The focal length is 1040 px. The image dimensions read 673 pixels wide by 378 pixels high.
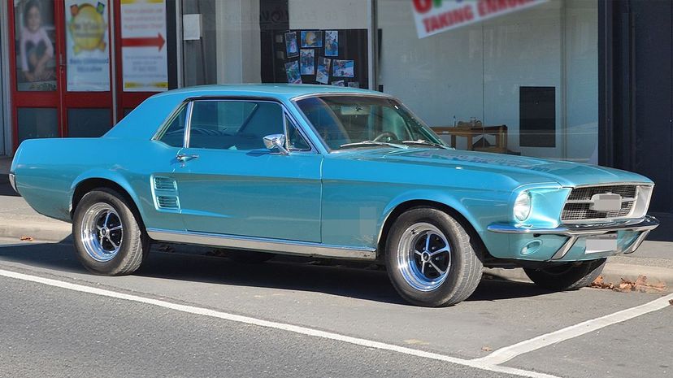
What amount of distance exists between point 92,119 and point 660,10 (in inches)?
352

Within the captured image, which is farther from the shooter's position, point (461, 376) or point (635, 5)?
point (635, 5)

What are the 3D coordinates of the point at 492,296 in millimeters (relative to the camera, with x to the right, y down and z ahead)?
(1180, 809, 7871)

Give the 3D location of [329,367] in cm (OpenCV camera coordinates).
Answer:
(-4, 99, 576)

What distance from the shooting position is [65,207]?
28.9 ft

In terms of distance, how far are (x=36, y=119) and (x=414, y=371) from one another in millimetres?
12744

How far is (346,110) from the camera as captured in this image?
8117 mm

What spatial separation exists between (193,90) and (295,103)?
113cm

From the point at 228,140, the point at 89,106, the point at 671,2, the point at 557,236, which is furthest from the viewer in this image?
the point at 89,106

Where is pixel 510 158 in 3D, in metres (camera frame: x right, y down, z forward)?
(1.29, -0.23, 7.73)

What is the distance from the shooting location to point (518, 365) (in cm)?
576

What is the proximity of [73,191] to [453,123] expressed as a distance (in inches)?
227

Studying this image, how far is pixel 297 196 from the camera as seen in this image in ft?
24.9

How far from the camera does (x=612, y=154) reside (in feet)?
38.2

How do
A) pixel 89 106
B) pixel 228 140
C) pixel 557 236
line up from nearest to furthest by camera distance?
pixel 557 236 < pixel 228 140 < pixel 89 106

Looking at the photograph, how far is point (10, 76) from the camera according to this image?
1731 cm

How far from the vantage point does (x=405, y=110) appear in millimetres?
8602

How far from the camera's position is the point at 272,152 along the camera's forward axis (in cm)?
778

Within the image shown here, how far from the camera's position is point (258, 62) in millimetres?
14570

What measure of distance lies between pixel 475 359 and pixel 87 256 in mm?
4020

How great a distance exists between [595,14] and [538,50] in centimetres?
81

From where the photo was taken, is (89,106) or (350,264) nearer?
(350,264)

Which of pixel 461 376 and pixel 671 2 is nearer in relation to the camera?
pixel 461 376
